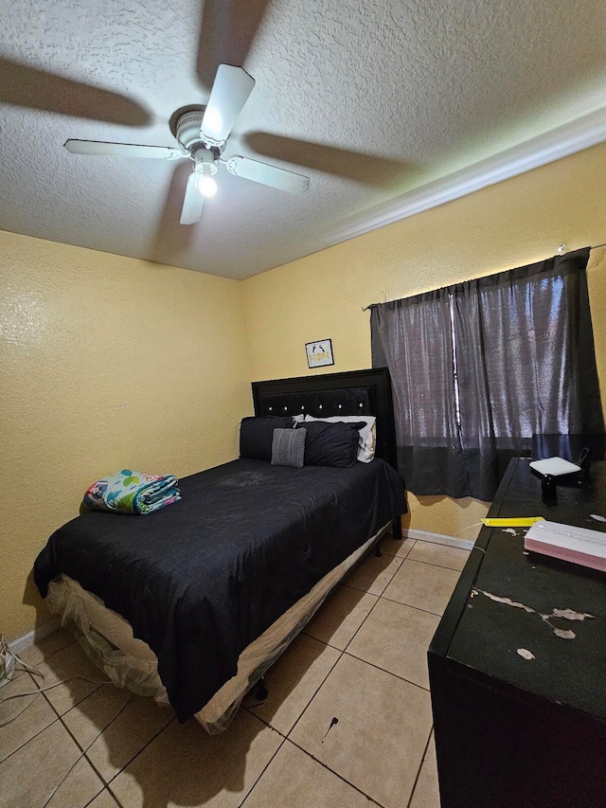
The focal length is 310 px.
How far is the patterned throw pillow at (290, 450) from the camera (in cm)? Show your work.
Endpoints: (289, 428), (289, 467)
Real size ≈ 31.8 cm
Size in the image = 467 - 428 = 39 px
Distance from the camera = focal length · real size / size in the image = 310 · 31.8 / 39 = 252.8 cm
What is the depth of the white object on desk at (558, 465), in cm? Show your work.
Endpoints: (529, 465), (580, 469)
Real size ≈ 22.0 cm
Size in the image = √((580 - 529)² + (469 - 465)²) = 51 px
Distance from the camera = focal length · real size / size in the image = 310 · 22.0 / 51 = 133.7 cm
